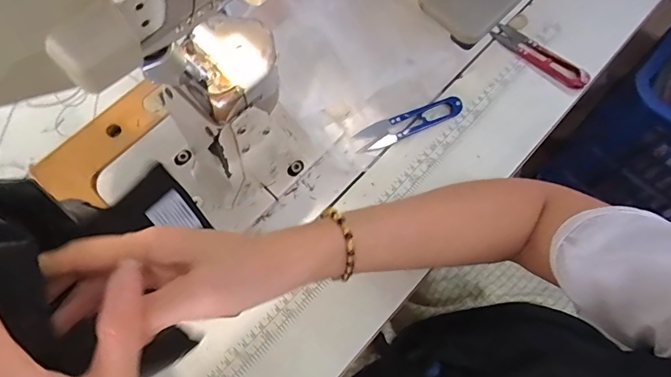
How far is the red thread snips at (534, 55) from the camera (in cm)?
48.7
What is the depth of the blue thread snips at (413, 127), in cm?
45.7
